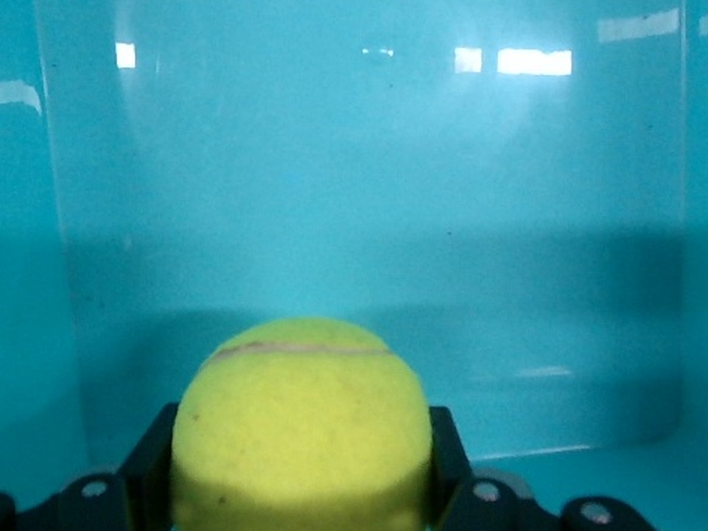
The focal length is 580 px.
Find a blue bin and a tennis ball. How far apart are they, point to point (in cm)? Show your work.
Blue bin: at (489, 114), depth ~ 20.4 cm
Tennis ball: at (303, 434), depth ~ 12.6 cm
Difference across the image ~ 10.3 cm
Depth difference = 20.4 - 12.6 = 7.8 cm
Total distance = sqrt(difference across the image**2 + depth difference**2) = sqrt(10.3**2 + 7.8**2) = 12.9 cm
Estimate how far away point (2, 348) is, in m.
0.159
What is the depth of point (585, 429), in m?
0.220
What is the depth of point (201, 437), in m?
0.128
